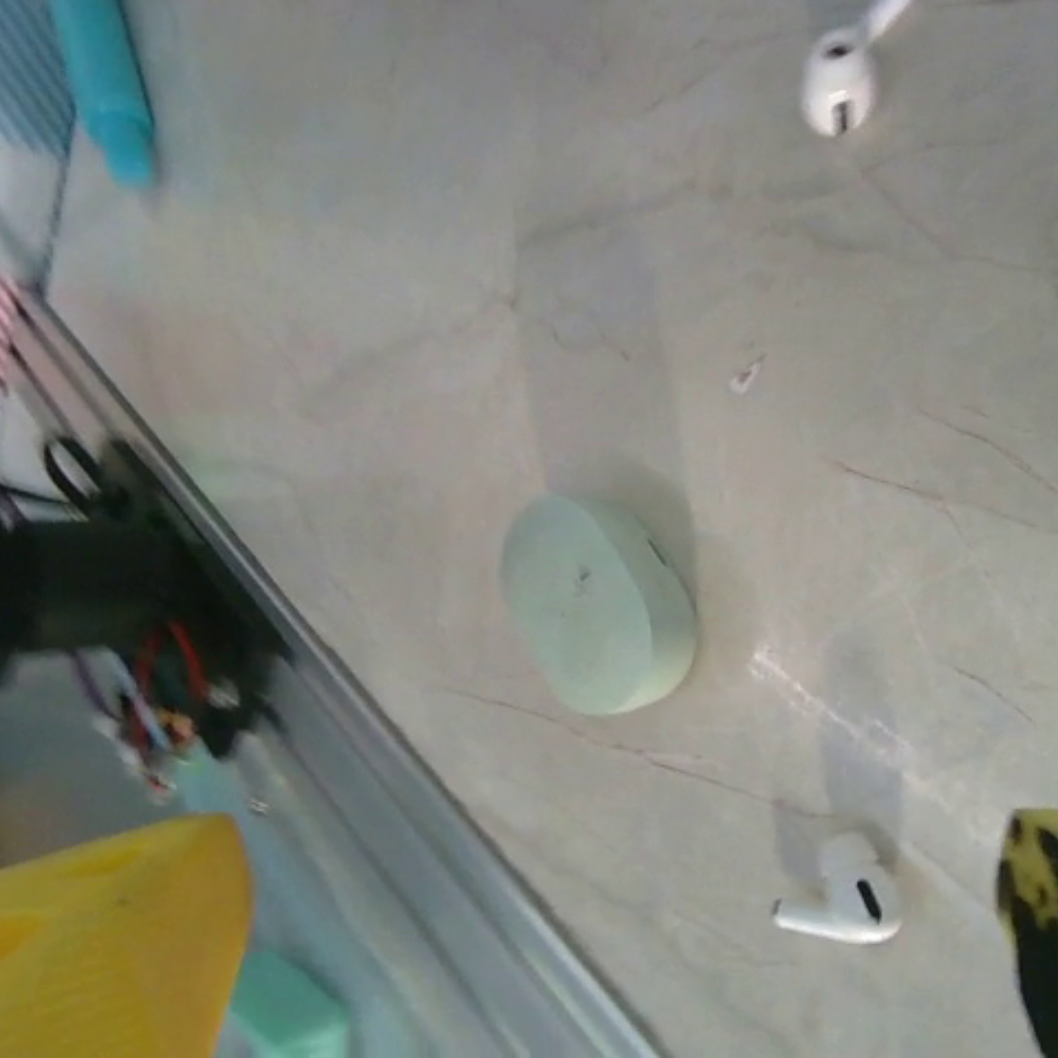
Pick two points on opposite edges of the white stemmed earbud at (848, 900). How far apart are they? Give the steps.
Physical span: about 1.8 cm
Opposite edges: (820, 878), (893, 935)
Span in the image = sqrt((893 - 820)^2 + (935 - 878)^2) = 93 px
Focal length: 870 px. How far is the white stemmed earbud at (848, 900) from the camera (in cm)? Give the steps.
Distance from the camera = focal length * physical span / span in the image = 870 * 1.8 / 93 = 16.8 cm
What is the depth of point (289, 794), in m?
0.35
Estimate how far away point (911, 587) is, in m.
0.18
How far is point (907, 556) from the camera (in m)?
0.19
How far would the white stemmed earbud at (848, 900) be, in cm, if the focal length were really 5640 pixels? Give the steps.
Distance from the camera = focal length * physical span / span in the image = 5640 * 1.8 / 93 = 109.2 cm
